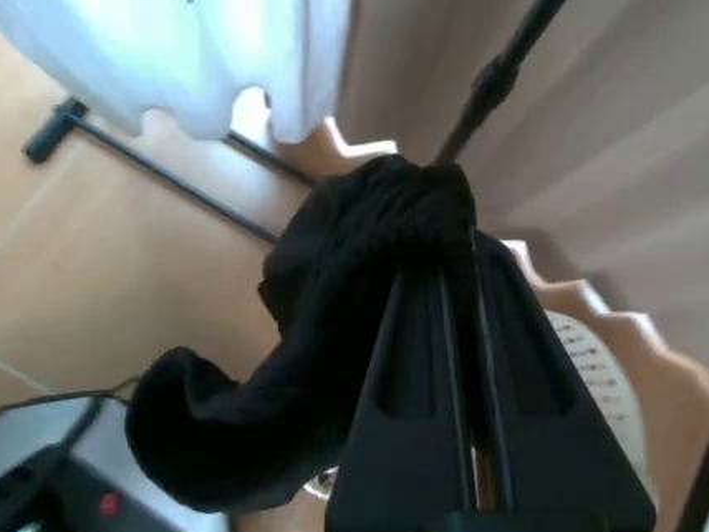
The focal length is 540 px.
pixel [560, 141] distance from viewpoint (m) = 0.899
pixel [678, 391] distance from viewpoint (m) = 1.347
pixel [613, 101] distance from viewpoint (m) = 0.741
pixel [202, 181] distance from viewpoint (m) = 1.272
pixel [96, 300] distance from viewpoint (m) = 1.219
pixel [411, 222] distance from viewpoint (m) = 0.102
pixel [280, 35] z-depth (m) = 0.717
